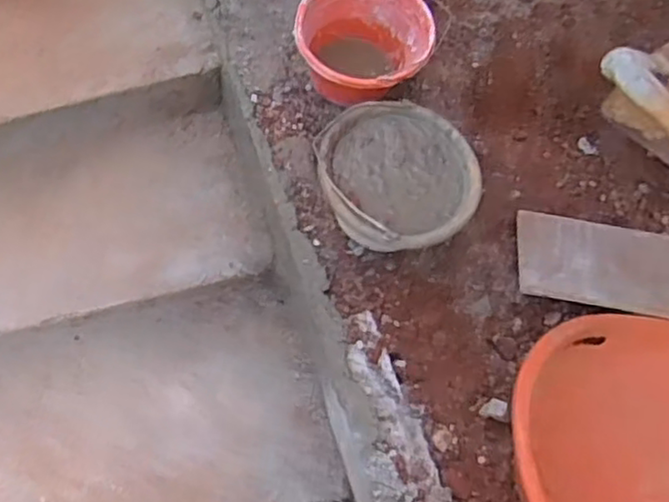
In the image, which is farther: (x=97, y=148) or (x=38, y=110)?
(x=97, y=148)

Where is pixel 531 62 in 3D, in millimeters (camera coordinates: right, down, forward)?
(380, -381, 1375)

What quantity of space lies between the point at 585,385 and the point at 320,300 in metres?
0.42

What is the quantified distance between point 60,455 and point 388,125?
2.835ft

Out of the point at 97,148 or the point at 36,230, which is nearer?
the point at 36,230

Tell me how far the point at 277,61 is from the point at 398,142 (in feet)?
1.17

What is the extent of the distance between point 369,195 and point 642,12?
76.5cm

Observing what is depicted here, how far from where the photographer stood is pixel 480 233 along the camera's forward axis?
1255mm

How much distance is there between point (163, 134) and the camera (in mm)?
1406

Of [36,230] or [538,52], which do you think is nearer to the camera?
[36,230]

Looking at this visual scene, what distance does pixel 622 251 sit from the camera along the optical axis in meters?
1.23

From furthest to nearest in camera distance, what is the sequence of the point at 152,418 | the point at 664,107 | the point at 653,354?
1. the point at 152,418
2. the point at 653,354
3. the point at 664,107

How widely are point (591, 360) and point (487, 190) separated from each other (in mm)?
321

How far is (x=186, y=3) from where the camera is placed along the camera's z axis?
1378 mm

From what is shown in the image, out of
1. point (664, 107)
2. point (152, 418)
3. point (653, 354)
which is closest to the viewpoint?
point (664, 107)

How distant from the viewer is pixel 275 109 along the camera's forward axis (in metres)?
1.30

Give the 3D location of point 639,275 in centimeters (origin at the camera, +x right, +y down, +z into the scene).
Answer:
(48.0, 2.8, 121.0)

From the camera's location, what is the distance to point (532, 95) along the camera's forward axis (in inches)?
53.05

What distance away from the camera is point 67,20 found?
1.35 m

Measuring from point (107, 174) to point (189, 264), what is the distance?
0.29 metres

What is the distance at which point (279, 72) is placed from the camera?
1320mm

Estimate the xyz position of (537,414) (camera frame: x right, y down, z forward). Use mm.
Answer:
(300, 243, 1152)

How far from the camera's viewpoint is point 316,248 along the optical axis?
1210mm
